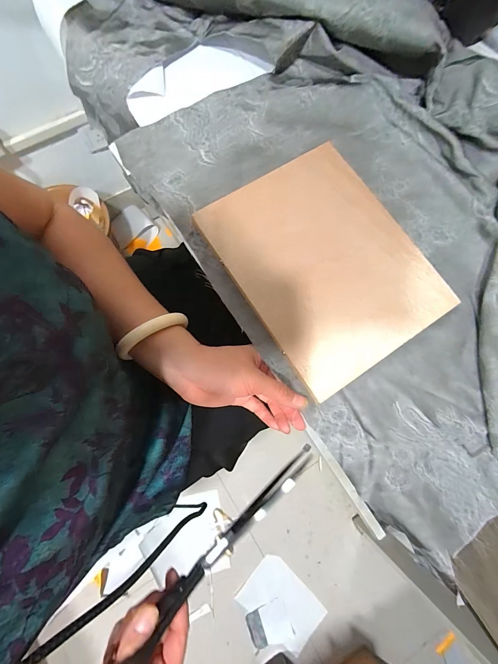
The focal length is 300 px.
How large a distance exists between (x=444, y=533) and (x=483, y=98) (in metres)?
0.538

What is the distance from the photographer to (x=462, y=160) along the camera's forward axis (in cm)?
37.4

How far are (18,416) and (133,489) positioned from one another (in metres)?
0.169

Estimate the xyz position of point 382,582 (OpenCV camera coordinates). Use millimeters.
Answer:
(400, 755, 888)

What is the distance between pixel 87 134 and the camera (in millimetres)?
787

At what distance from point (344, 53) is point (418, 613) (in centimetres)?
130.8

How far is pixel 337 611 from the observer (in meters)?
0.898

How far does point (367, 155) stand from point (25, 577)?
520 millimetres

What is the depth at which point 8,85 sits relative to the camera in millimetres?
653

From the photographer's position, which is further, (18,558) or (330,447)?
(330,447)

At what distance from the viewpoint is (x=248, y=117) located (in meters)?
0.392

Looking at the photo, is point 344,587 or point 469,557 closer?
point 469,557

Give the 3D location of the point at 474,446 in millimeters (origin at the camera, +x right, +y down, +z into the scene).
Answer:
(242, 122, 316)

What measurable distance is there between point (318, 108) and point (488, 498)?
510 mm

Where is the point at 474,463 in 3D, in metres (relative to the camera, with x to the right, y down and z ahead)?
(0.238, 0.139, 0.312)

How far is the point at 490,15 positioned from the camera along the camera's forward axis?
402 millimetres

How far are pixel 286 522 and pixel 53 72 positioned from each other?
133.6cm

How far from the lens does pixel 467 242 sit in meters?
0.366

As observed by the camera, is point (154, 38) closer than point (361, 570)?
Yes

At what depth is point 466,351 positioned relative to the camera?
0.340m

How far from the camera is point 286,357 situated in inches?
12.81

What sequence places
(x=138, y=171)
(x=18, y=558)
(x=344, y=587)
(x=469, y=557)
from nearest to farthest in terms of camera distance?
(x=18, y=558) → (x=469, y=557) → (x=138, y=171) → (x=344, y=587)

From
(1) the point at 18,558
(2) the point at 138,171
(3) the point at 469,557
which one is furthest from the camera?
(2) the point at 138,171
